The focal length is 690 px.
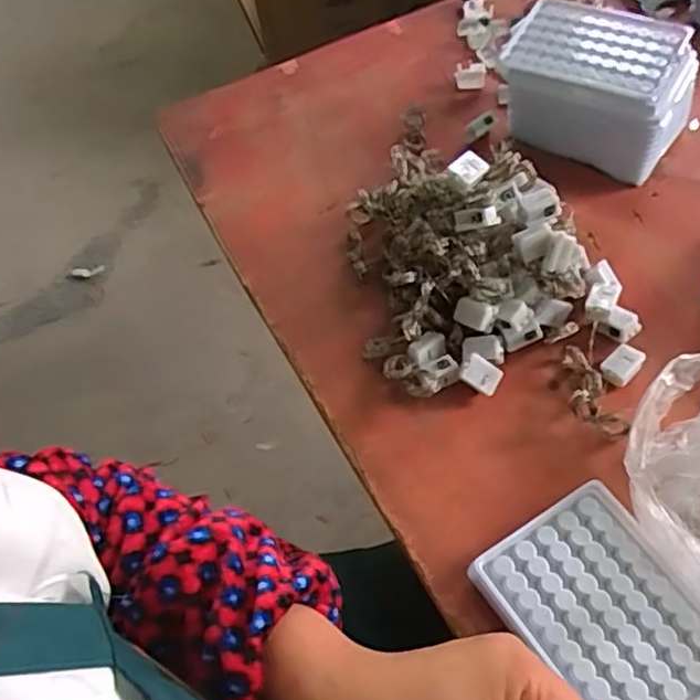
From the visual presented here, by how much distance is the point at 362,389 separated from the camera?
48.2 centimetres

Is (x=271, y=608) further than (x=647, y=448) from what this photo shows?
No

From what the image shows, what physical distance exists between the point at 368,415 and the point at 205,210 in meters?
0.240

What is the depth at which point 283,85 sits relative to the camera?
69.5cm

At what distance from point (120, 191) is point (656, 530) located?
1262 mm

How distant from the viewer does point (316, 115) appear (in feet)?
2.187

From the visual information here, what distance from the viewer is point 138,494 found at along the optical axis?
37.2cm

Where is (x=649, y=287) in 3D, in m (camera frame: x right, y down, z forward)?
(0.225, -0.046, 0.506)

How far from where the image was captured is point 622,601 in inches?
14.08

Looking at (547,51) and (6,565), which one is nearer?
(6,565)

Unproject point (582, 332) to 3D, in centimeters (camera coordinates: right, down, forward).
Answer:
(16.5, -1.2, 47.9)

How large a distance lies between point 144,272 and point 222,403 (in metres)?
0.310

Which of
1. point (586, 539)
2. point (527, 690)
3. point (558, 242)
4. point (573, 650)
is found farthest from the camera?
point (558, 242)

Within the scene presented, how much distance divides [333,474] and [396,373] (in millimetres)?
565

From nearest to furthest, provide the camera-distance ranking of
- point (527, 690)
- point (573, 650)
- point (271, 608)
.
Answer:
1. point (527, 690)
2. point (271, 608)
3. point (573, 650)

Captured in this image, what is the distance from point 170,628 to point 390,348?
0.777ft

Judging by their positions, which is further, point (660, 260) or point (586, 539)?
point (660, 260)

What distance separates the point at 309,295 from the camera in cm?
54.0

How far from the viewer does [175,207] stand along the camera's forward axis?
1313 millimetres

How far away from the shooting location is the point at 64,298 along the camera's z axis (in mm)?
1262

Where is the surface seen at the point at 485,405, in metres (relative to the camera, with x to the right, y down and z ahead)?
(0.093, 0.039, 0.465)

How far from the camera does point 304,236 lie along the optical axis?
572mm

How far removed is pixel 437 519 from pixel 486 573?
5.1 cm
